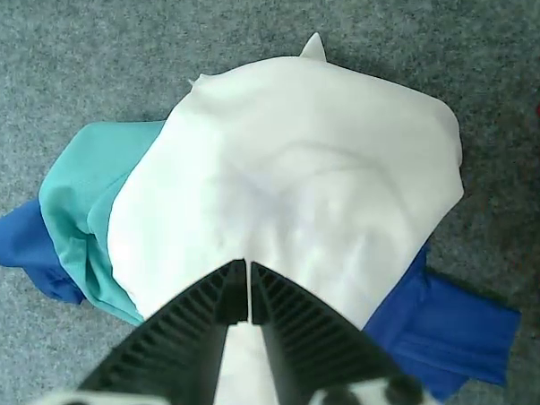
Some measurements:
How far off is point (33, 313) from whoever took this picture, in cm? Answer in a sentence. In this image, the depth of point (33, 313) is roughly 31.8 centimeters.
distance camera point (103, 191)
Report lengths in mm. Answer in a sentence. The distance between the lens and point (103, 191) is 240 millimeters.
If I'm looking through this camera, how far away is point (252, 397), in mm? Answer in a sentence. The distance from the camera to point (252, 397) is 225 millimeters.
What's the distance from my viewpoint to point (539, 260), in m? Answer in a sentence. Seen from the camera, point (539, 260) lies at a depth of 0.254 meters.
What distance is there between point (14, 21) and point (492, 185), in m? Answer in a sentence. The direct distance between point (14, 21) and point (492, 185) works out to 0.376 meters.
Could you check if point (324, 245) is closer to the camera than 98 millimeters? No
